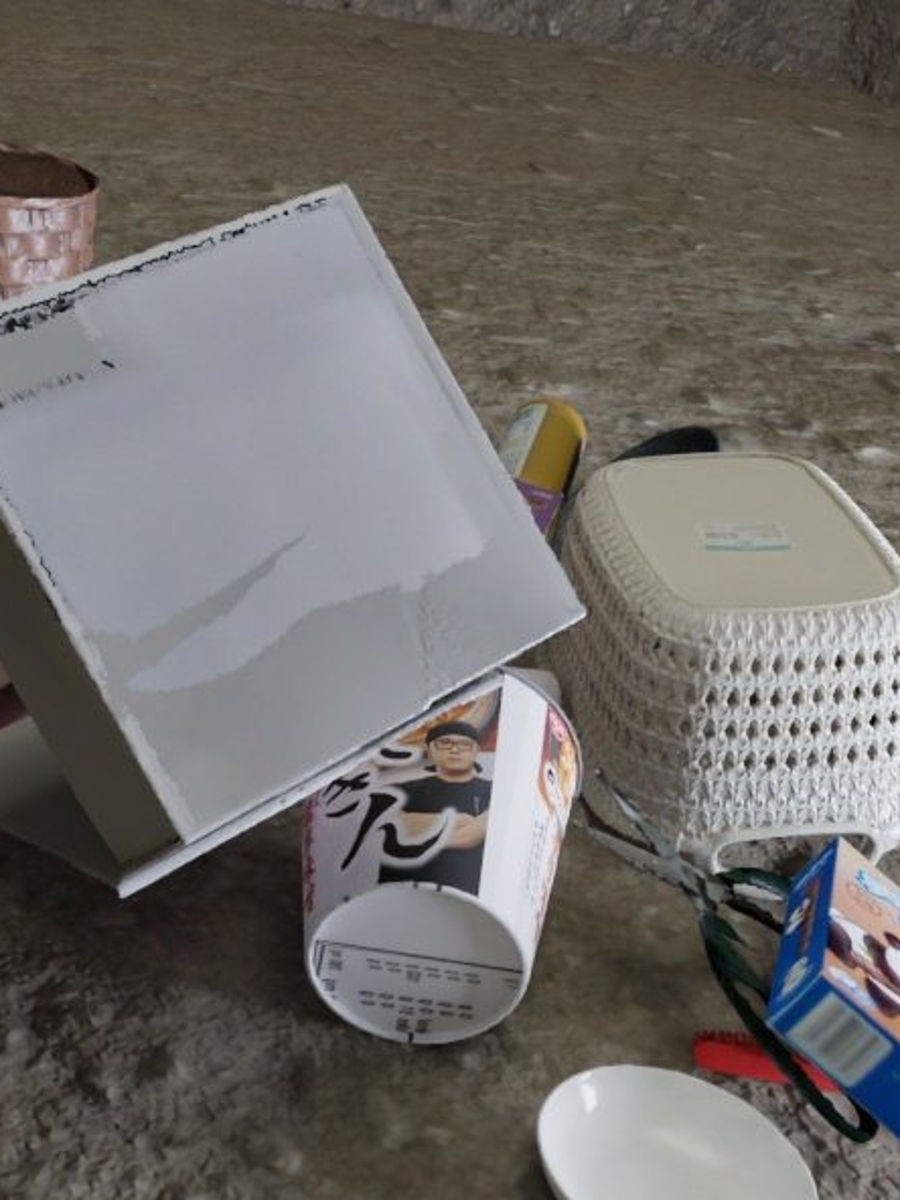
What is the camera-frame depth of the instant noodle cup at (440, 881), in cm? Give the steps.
Opposite edges: (514, 671), (418, 1046)
True size across the line of sight ≈ 15.6 cm
Size in the image = √((514 - 418)² + (1046 - 671)²) = 387 px
Focal length ≈ 1860 px
Depth = focal length · true size / size in the image = 1860 · 15.6 / 387 = 75.0 cm
